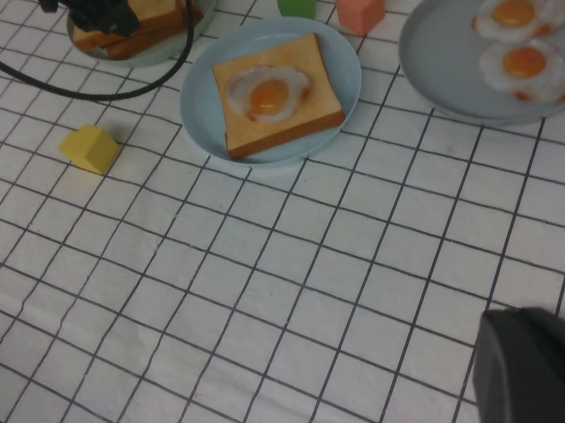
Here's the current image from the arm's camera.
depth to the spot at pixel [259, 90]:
52 cm.
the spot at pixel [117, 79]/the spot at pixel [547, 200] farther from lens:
The spot at pixel [117, 79].
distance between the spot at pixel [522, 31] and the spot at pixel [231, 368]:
42 cm.
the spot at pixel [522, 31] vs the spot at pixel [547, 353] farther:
The spot at pixel [522, 31].
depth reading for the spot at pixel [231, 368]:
44 cm.
